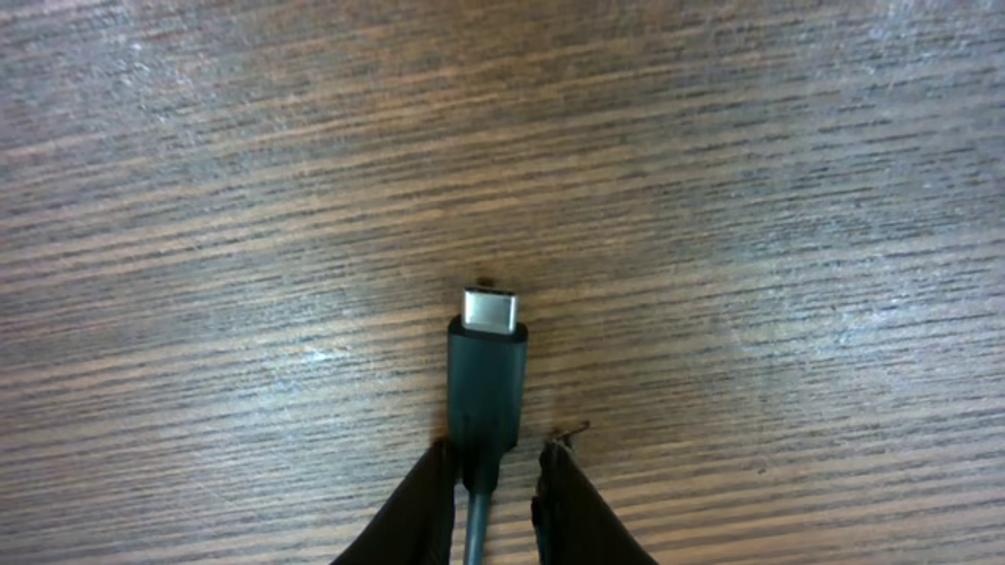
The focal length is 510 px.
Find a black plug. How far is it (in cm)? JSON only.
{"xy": [487, 336], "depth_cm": 7.9}
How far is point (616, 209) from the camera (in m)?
0.073
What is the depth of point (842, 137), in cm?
6.9
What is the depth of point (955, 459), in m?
0.098
